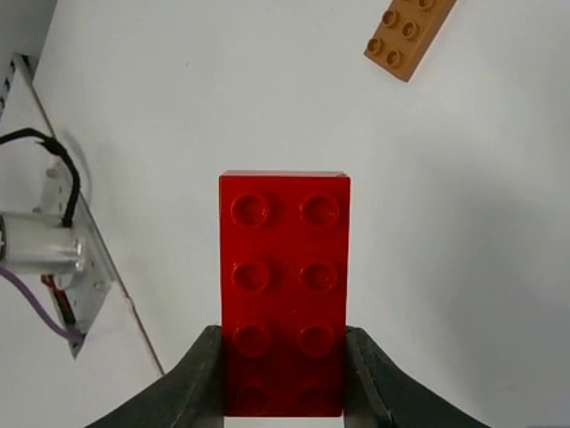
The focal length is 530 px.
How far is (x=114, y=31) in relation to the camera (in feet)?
1.834

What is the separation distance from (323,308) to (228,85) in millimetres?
319

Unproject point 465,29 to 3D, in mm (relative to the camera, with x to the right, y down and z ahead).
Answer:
(93, -95, 279)

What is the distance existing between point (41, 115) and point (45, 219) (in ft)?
0.604

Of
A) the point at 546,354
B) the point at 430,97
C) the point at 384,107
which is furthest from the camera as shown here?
the point at 384,107

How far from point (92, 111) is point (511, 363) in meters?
0.499

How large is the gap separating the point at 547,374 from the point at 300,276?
17.0 centimetres

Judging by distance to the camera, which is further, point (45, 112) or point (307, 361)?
point (45, 112)

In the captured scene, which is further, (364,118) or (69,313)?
(69,313)

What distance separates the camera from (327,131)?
0.341 m

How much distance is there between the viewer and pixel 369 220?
0.313 metres

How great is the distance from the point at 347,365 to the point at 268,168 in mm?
265

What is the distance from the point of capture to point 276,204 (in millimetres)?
122

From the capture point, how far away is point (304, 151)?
354mm

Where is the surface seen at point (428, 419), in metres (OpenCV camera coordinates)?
(0.023, 0.032, 0.080)

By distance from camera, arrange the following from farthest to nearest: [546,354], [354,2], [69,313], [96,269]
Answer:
[69,313]
[96,269]
[354,2]
[546,354]

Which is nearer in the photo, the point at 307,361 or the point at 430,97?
the point at 307,361

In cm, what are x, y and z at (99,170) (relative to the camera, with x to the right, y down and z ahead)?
(-19.4, -4.5, 56.6)

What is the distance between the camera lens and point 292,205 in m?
0.122

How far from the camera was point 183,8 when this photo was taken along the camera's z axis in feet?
1.542

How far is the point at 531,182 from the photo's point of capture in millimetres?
247

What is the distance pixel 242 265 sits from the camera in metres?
0.123

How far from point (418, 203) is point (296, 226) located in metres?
0.181
